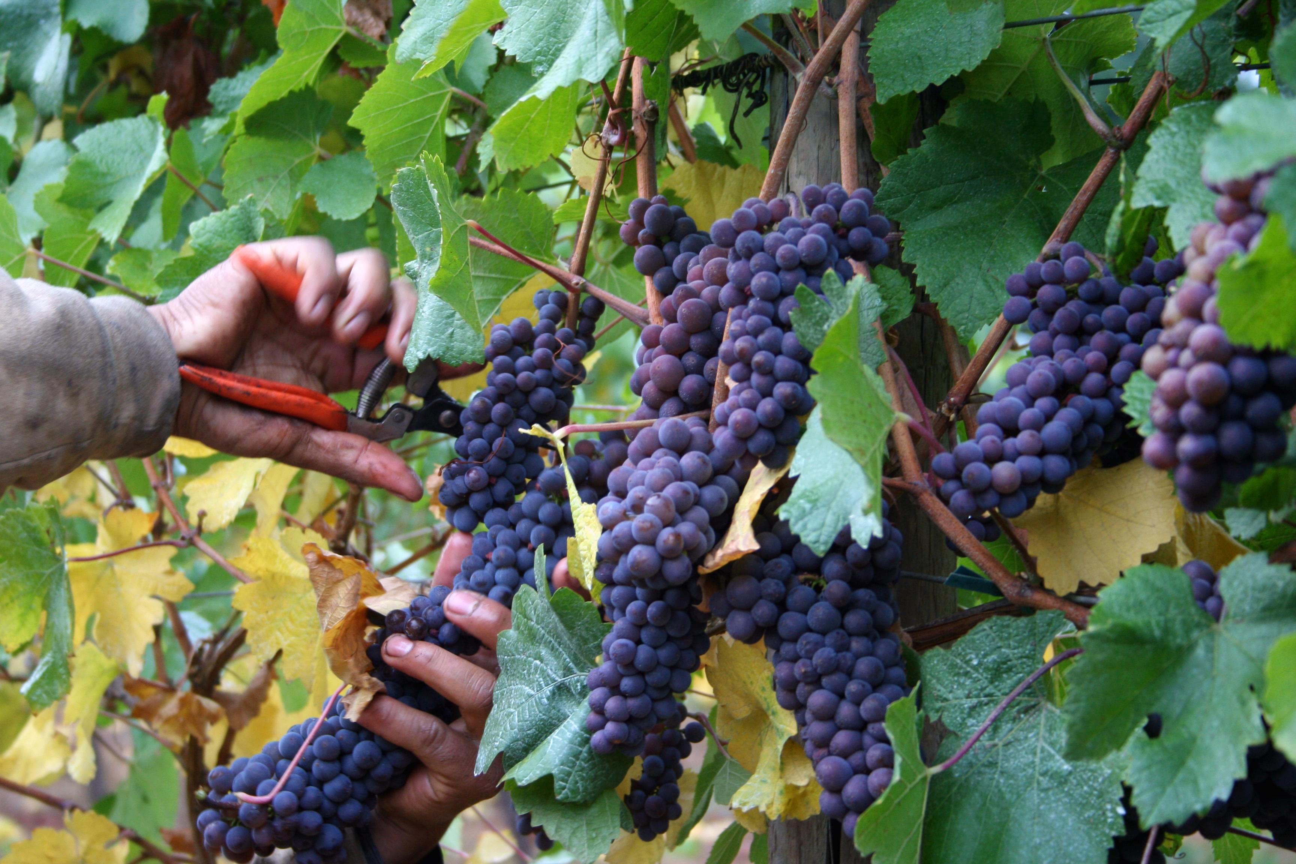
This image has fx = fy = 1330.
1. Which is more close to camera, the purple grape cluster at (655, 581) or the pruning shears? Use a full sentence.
Of the pruning shears and the purple grape cluster at (655, 581), the one nearer the lens is the purple grape cluster.
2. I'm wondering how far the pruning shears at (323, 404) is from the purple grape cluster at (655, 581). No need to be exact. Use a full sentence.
The purple grape cluster at (655, 581) and the pruning shears at (323, 404) sit about 30 centimeters from each other.
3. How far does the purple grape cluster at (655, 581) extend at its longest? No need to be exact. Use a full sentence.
Based on the photo, the length of the purple grape cluster at (655, 581) is estimated at 15 centimeters.
